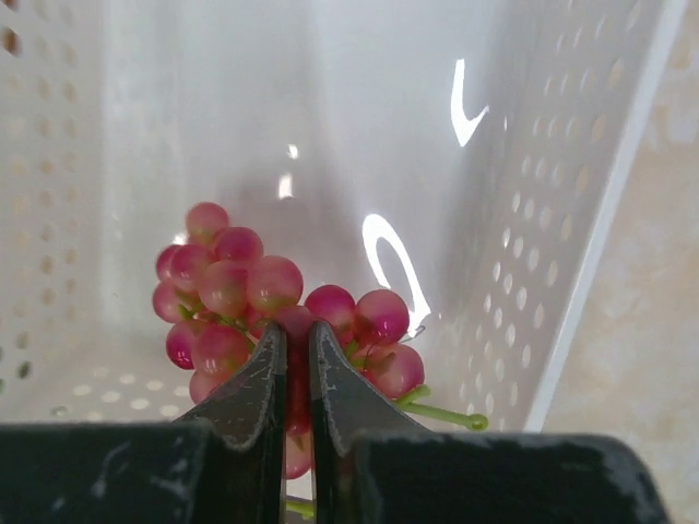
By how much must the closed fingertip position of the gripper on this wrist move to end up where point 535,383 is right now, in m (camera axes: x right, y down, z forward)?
(0.074, 0.017, 0.005)

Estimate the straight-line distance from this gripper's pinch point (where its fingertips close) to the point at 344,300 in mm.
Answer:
18

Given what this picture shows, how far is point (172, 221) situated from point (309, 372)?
0.504 feet

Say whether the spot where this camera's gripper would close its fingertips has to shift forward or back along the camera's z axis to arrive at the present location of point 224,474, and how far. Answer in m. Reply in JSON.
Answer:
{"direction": "back", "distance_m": 0.110}

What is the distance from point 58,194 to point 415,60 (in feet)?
0.551

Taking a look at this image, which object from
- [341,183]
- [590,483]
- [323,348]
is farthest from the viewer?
[341,183]

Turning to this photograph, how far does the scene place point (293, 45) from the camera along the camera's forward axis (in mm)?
203

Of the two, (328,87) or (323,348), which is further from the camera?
(328,87)

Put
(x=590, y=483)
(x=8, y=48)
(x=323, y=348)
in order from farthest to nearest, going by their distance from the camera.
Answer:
(x=8, y=48) → (x=323, y=348) → (x=590, y=483)

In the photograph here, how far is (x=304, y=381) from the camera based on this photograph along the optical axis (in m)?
0.100

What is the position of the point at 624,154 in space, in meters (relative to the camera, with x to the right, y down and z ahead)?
(0.073, -0.029, 0.132)

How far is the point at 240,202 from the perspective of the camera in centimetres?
22.4

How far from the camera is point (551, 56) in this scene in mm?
184

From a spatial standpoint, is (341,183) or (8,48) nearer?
(8,48)

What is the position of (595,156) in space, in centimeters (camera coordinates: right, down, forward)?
(7.1, -3.1, 14.1)

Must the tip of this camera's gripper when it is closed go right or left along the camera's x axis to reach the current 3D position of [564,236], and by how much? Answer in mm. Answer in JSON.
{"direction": "right", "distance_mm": 82}

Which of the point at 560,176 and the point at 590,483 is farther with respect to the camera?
the point at 560,176

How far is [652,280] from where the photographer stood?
0.224m

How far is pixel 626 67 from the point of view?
13.5 centimetres

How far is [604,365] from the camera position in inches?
9.33

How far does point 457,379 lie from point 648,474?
20.3 cm

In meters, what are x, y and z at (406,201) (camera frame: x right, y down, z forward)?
(0.026, -0.028, 0.219)

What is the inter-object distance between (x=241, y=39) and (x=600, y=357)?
223 millimetres

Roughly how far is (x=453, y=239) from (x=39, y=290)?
7.40 inches

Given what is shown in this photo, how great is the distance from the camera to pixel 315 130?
8.37 inches

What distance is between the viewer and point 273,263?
151 millimetres
